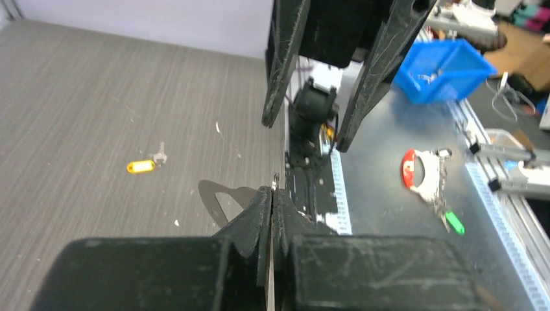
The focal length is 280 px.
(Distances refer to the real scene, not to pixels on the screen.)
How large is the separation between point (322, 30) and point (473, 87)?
0.854 m

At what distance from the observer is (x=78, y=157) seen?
1.699 feet

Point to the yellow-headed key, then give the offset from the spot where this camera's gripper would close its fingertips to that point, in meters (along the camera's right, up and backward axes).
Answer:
(141, 166), offset (-0.250, 0.000, -0.378)

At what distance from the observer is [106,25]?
75.2cm

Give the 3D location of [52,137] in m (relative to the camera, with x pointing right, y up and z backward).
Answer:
(-0.428, 0.039, -0.533)

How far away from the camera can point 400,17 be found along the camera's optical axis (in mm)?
139

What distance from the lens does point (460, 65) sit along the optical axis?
864mm

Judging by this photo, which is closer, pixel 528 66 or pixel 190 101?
pixel 190 101

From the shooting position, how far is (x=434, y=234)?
0.560 metres

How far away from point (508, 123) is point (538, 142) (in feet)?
0.804

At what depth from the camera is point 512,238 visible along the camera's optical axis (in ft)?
1.937

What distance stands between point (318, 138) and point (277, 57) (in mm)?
506

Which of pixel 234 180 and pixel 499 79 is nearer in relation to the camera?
pixel 234 180

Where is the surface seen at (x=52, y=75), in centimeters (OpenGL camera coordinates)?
(-50.1, 18.5, -62.6)

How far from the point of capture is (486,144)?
2.385 feet

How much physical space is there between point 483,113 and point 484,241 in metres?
2.256

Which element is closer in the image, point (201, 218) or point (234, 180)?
point (201, 218)

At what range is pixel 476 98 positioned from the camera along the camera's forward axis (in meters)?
2.453
